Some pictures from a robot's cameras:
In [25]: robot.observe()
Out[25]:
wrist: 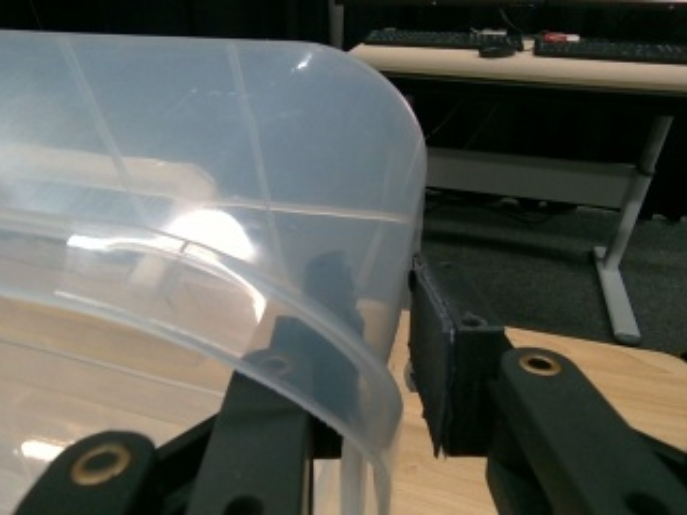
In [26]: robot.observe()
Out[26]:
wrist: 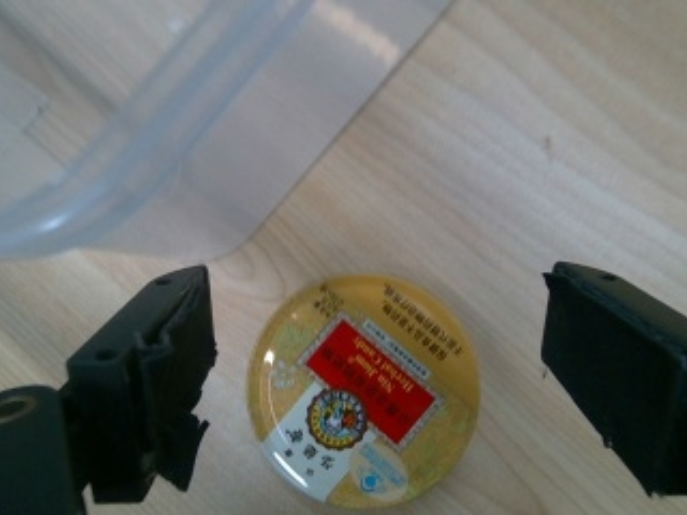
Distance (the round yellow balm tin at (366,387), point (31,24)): 0.18 meters
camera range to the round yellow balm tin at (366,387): 0.14 meters
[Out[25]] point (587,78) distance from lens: 0.95 meters
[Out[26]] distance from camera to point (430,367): 0.14 meters
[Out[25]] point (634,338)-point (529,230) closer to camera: Point (634,338)
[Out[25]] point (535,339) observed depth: 0.46 meters
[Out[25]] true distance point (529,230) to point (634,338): 0.67 meters
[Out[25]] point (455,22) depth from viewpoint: 1.46 meters
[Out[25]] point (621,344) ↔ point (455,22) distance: 1.11 meters
